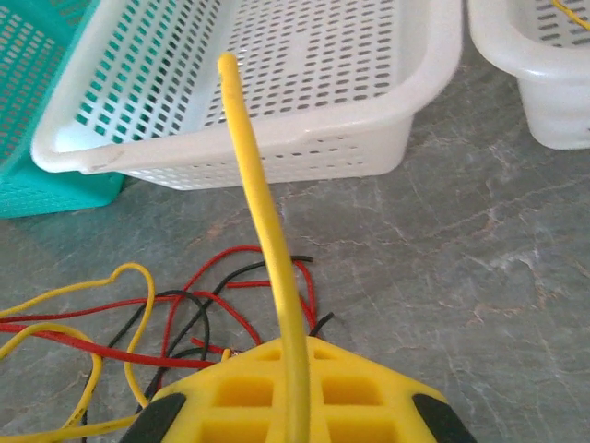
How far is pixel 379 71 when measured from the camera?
0.919 ft

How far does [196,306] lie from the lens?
0.263 meters

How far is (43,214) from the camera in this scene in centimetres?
38.8

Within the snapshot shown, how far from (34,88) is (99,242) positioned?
0.290m

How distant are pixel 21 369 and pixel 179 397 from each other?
33.8 centimetres

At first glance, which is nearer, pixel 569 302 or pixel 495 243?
pixel 569 302

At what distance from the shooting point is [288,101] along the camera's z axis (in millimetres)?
309

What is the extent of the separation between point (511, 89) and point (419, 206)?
0.101 meters

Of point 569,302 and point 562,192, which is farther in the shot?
point 562,192

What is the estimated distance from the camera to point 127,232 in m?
0.325

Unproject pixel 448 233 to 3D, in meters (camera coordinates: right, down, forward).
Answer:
(0.090, 0.009, 0.215)

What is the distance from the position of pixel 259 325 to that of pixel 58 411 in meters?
0.178

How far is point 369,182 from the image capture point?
25.1 cm

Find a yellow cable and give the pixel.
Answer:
[258, 198]

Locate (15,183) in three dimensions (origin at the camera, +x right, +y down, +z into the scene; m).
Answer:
(-0.214, -0.027, 0.269)

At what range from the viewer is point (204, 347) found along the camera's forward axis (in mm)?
241

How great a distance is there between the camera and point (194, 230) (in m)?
0.294

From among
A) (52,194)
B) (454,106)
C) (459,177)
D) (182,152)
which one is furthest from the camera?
(52,194)
